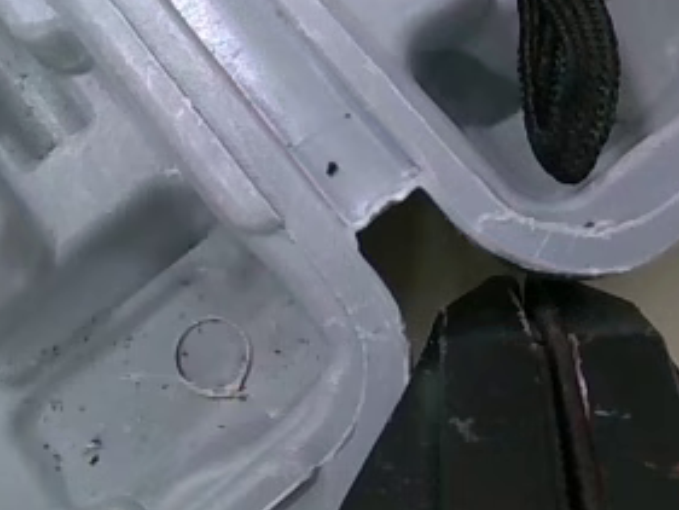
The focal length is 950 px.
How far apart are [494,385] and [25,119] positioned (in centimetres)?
5.6

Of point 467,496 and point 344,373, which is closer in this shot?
point 467,496

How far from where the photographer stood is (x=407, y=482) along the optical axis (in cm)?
6.8

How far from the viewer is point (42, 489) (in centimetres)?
10.1

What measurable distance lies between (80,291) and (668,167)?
5.9 cm

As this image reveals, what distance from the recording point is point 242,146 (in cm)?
9.0

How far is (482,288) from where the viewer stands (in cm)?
9.4

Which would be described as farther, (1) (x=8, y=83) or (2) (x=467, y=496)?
(1) (x=8, y=83)

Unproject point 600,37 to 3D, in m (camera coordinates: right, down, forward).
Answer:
(0.025, -0.021, 0.087)

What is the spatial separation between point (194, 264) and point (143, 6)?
0.026m

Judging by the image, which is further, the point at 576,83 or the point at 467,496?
the point at 576,83

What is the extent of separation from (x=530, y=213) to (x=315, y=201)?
19mm

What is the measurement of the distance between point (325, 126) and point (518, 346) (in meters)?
0.027

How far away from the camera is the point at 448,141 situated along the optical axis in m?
0.086

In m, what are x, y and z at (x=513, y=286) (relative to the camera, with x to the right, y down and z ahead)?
(0.018, 0.003, 0.094)

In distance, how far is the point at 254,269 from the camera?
0.097 m

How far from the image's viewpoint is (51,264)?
0.098 m

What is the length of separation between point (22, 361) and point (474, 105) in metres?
0.054

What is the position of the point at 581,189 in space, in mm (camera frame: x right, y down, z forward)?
(22, -6, 84)

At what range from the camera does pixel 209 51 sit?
9.3cm

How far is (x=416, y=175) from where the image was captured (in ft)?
0.281
